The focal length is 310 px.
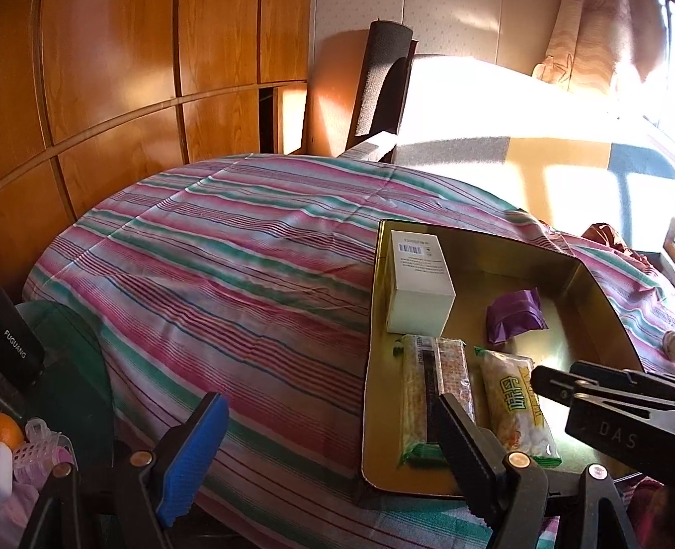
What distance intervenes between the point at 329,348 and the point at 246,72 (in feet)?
3.408

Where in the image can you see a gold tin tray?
(373,362)

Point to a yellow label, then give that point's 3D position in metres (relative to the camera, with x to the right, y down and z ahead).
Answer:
(512, 407), at (0.124, 0.088, 0.172)

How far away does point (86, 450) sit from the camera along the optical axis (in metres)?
0.155

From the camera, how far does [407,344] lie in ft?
0.769

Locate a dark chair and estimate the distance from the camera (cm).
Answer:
(380, 89), 100.6 cm

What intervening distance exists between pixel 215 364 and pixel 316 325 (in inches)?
3.80

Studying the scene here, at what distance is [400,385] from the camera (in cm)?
22.5

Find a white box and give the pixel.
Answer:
(418, 283)

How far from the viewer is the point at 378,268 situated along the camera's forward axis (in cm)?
26.9

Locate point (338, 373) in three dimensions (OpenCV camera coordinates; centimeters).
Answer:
(0.1, 7.8, 23.3)

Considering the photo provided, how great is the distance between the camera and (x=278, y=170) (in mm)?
583

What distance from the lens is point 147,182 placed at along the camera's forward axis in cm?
57.3

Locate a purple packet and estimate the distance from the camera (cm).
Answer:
(515, 313), 24.8 cm

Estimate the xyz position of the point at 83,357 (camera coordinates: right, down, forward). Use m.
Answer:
(-0.259, 0.075, 0.223)

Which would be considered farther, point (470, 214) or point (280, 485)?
point (470, 214)

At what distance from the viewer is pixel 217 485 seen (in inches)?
6.02

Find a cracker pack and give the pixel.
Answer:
[430, 397]

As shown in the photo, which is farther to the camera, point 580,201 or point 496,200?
point 580,201

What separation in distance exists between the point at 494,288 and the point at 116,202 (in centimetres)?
68.6

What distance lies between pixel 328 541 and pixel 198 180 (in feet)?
2.044

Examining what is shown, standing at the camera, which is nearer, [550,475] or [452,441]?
[550,475]

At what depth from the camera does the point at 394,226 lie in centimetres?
33.3
